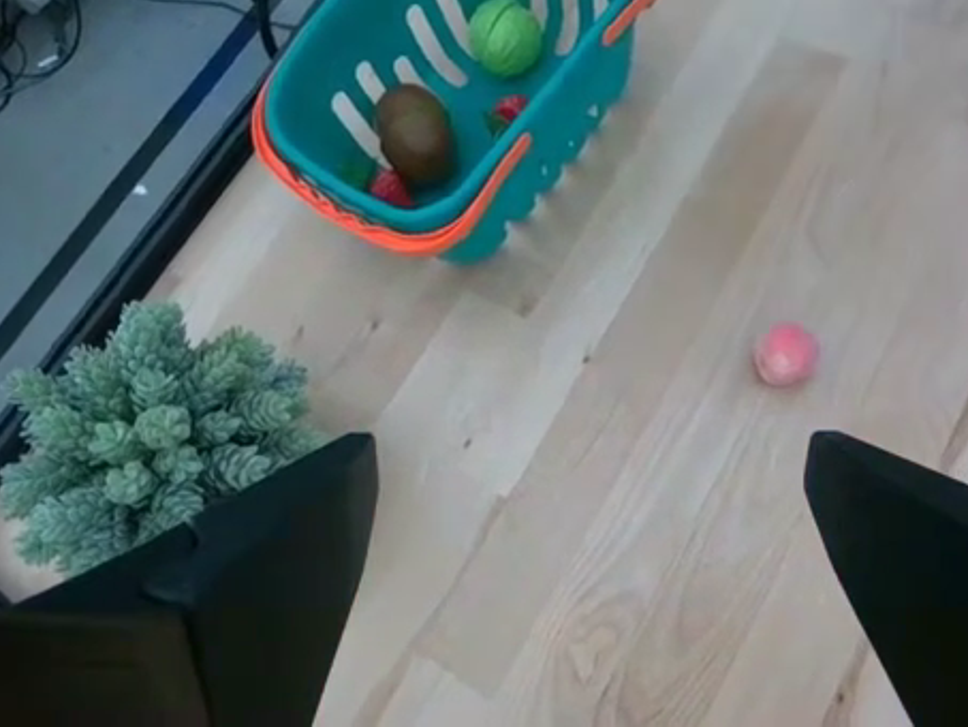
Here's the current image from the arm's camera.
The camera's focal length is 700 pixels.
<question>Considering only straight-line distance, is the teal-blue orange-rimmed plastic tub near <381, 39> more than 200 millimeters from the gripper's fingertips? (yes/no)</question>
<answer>yes</answer>
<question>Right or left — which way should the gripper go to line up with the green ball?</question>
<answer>left</answer>
